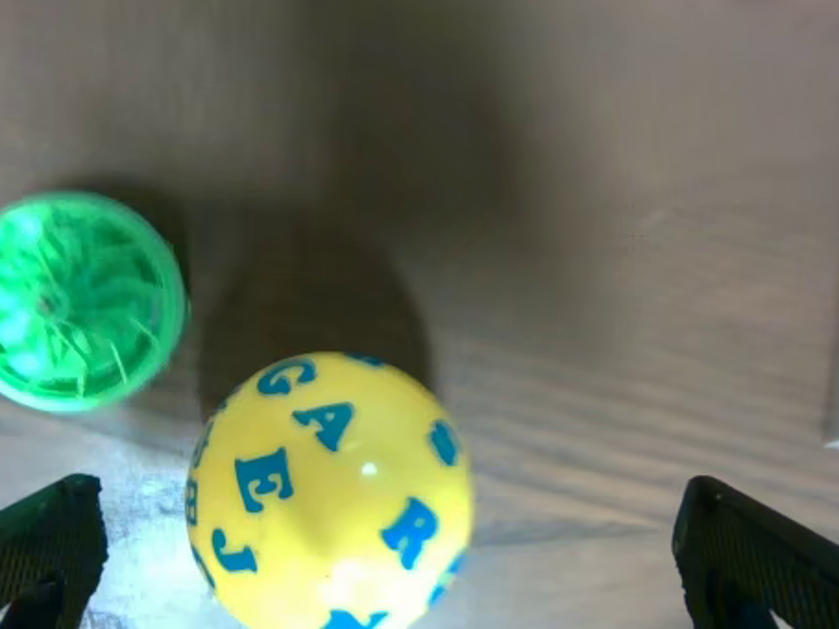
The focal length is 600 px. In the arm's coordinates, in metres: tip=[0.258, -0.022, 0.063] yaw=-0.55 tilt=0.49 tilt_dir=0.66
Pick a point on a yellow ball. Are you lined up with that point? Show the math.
Yellow ball: pixel (329, 507)
Going straight down, the gripper lands at: (358, 474)
Error right in the image ≈ -0.005 m
Error up in the image ≈ -0.005 m
Image right, in the arm's axes = (cos(yaw), sin(yaw)) = (cos(-0.55), sin(-0.55)) = (0.853, -0.523)
Image up, in the arm's axes = (-sin(yaw), cos(yaw)) = (0.523, 0.853)
Move = error right * image right + error up * image up = -0.005 * (0.853, -0.523) + (-0.005) * (0.523, 0.853) = (-0.007, -0.002) m
New position = tip + move = (0.258, -0.022) + (-0.007, -0.002) = (0.251, -0.024) m
Length of the move = sqrt((-0.007)^2 + (-0.002)^2) = 0.007 m
Lined up (within 0.02 m)? 0.007 < 0.02, so yes
